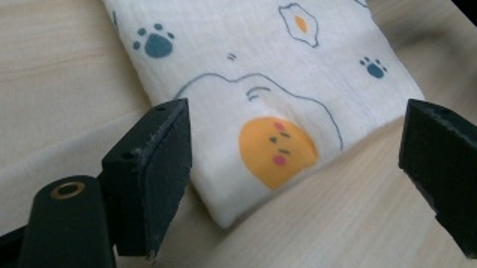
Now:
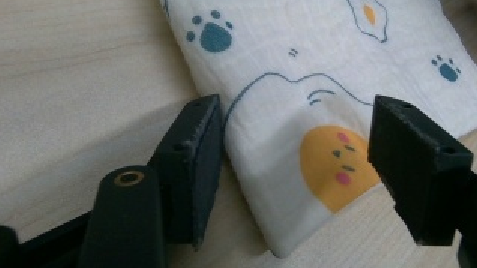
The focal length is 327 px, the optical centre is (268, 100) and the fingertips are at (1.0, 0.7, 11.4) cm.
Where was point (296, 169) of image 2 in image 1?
[235, 153]
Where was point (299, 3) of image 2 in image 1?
[235, 16]
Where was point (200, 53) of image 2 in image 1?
[144, 59]
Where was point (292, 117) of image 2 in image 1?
[231, 110]
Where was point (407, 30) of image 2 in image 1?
[336, 36]
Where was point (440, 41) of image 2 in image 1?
[368, 44]
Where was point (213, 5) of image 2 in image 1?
[156, 19]
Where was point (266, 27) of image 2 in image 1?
[205, 36]
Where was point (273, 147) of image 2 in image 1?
[213, 135]
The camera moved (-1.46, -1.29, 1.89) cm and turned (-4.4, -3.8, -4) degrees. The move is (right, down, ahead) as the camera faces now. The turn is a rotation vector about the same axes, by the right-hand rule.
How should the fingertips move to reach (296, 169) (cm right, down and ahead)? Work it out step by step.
Match in image 1: (235, 153)
Lens distortion: small
With the camera's turn undone = (235, 153) rotated by (4.4, 3.8, 4) degrees = (254, 126)
Shift in y = 126 - 169 = -43 px
Pixels from centre = 126 - 100 = 26 px
Depth = (focal length * move down - pixels from centre * move ahead) / shift = (327 * (-1.29) - 26 * 1.89) / (-43) = (-421.83 - 49.14) / (-43) = -470.97 / (-43) = 11.0 cm
Right of the camera = (x - centre x) * depth / focal length = (296 - 268) * 11.0 / 327 = 0.9 cm
Down from the camera = (y - centre y) * depth / focal length = (169 - 100) * 11.0 / 327 = 2.3 cm
Offset = (right, down, depth) - fingertips = (0.9, 2.3, 11.0) - (1.0, 0.7, 11.4) = (-0.1, 1.6, -0.4) cm
Between the fingers? maybe
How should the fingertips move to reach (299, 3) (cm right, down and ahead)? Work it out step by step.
Match in image 1: (235, 16)
Lens distortion: small
With the camera's turn undone = (235, 16) rotated by (4.4, 3.8, 4) degrees = (263, -12)
Shift in x = 263 - 299 = -36 px
Pixels from centre = 263 - 268 = -5 px
Depth = (focal length * move right - pixels from centre * move ahead) / shift = (327 * (-1.46) - (-5) * 1.89) / (-36) = (-477.42 - (-9.45)) / (-36) = -467.97 / (-36) = 13.0 cm
Right of the camera = (x - centre x) * depth / focal length = (299 - 268) * 13.0 / 327 = 1.2 cm
Down from the camera = (y - centre y) * depth / focal length = (3 - 100) * 13.0 / 327 = -3.9 cm
Offset = (right, down, depth) - fingertips = (1.2, -3.9, 13.0) - (1.0, 0.7, 11.4) = (0.2, -4.6, 1.6) cm
Between the fingers? no
